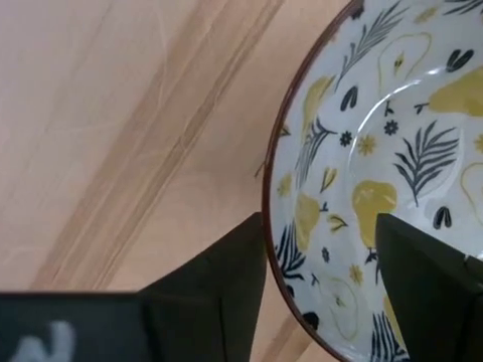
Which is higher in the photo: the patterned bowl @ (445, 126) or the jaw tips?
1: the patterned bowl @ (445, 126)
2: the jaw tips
1: the patterned bowl @ (445, 126)
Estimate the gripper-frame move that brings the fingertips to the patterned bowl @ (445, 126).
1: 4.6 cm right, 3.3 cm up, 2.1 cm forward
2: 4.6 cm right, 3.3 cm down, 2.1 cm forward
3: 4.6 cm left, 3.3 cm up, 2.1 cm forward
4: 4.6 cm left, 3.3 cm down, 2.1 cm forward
1: 4.6 cm right, 3.3 cm up, 2.1 cm forward
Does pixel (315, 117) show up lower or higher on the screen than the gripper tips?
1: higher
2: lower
1: higher
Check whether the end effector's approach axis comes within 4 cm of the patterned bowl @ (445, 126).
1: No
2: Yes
1: No
